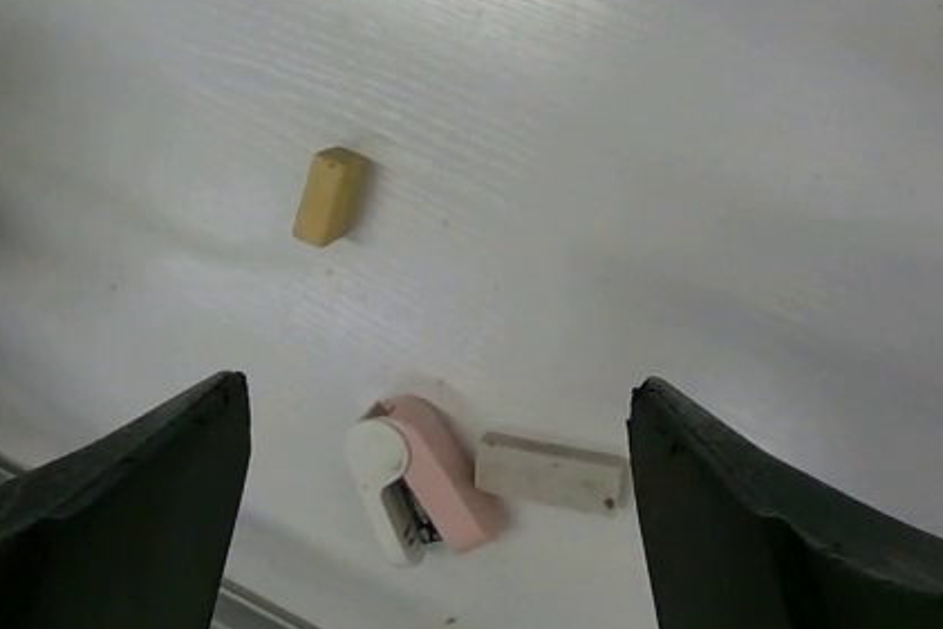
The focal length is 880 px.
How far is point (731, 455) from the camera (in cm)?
10.6
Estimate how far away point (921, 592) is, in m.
0.059
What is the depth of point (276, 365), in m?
0.357
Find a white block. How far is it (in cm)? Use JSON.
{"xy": [552, 471], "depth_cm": 32.4}
